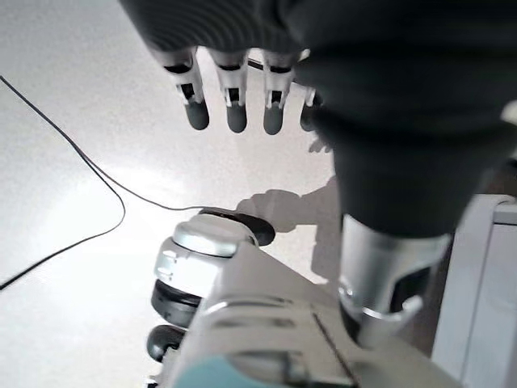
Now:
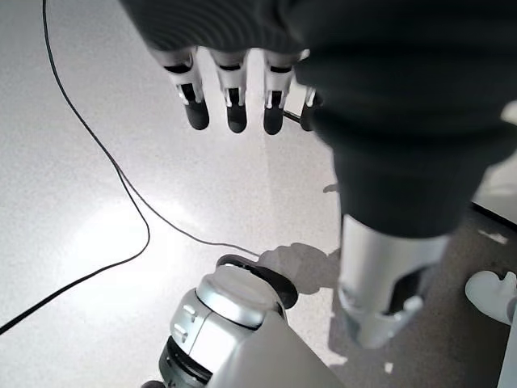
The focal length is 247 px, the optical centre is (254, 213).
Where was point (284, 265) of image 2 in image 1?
[260, 209]
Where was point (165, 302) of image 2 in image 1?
[155, 263]
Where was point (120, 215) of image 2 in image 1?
[89, 189]
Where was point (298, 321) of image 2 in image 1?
[278, 253]
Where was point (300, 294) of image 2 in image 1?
[278, 233]
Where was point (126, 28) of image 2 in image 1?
out of view
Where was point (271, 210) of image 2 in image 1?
[239, 161]
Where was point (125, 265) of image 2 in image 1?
[104, 236]
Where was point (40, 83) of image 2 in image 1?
out of view
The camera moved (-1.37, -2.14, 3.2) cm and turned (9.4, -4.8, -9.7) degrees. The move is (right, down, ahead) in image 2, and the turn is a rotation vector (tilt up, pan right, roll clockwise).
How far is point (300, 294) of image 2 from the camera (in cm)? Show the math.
Same point in image 1: (278, 233)
Lens distortion: small
Corrected for the turn = (278, 233) rotated by (-9.4, 4.8, 9.7) degrees = (293, 281)
Shift in y = 281 - 294 = -13 px
Pixels from centre = 281 - 213 = 68 px
Depth = (focal length * move down - pixels from centre * move ahead) / shift = (247 * (-2.14) - 68 * 3.2) / (-13) = (-528.58 - 217.6) / (-13) = -746.18 / (-13) = 57.4 cm
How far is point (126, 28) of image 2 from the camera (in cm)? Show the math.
Same point in image 1: out of view, so can't triangulate
Estimated depth ~ 73.1 cm
